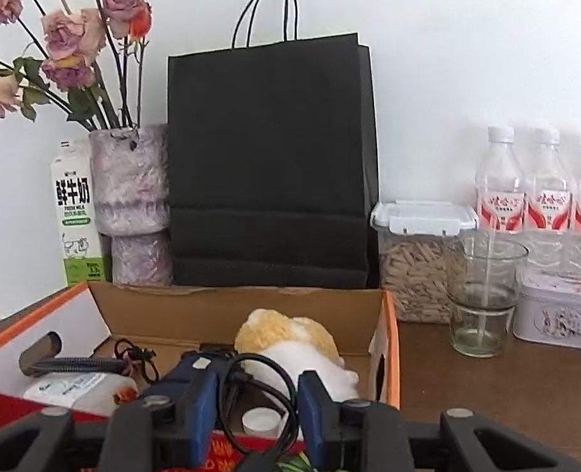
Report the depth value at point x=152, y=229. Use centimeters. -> approx. 61.6 centimetres
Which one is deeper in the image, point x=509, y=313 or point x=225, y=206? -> point x=225, y=206
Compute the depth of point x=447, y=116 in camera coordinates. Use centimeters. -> approx. 57.0 centimetres
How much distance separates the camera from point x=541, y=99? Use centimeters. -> approx. 52.4 centimetres
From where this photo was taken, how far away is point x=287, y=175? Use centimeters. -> approx. 53.7 centimetres
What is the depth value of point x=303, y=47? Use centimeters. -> approx. 49.9 centimetres
